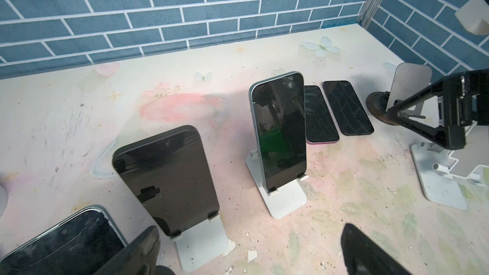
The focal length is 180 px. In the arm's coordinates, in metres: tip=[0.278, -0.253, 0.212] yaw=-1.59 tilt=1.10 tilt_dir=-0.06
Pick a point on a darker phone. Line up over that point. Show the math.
Darker phone: at (166, 177)
Where the gripper would land: (232, 258)
Error right in the image ≈ -0.071 m
Error up in the image ≈ 0.054 m
Image right, in the arm's axes = (cos(yaw), sin(yaw)) = (cos(-1.59), sin(-1.59)) = (-0.019, -1.000)
Image up, in the arm's axes = (-sin(yaw), cos(yaw)) = (1.000, -0.019)
Move = error right × image right + error up × image up = -0.071 × (-0.019, -1.000) + 0.054 × (1.000, -0.019) = (0.055, 0.070) m
New position = tip + move = (0.278, -0.253) + (0.055, 0.070) = (0.333, -0.183) m
Distance to move = √(0.055² + 0.070²) = 0.089 m
Already lined up (within 0.02 m)? 0.089 ≥ 0.02, so no
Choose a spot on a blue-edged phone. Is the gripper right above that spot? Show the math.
Blue-edged phone: at (278, 129)
Where the gripper would land: (232, 258)
Error right in the image ≈ 0.047 m
Error up in the image ≈ 0.118 m
Image right, in the arm's axes = (cos(yaw), sin(yaw)) = (cos(-1.59), sin(-1.59)) = (-0.019, -1.000)
Image up, in the arm's axes = (-sin(yaw), cos(yaw)) = (1.000, -0.019)
Move = error right × image right + error up × image up = 0.047 × (-0.019, -1.000) + 0.118 × (1.000, -0.019) = (0.117, -0.049) m
New position = tip + move = (0.278, -0.253) + (0.117, -0.049) = (0.395, -0.302) m
Distance to move = √(0.117² + (-0.049)²) = 0.127 m
Lined up (within 0.02 m)? 0.127 ≥ 0.02, so no
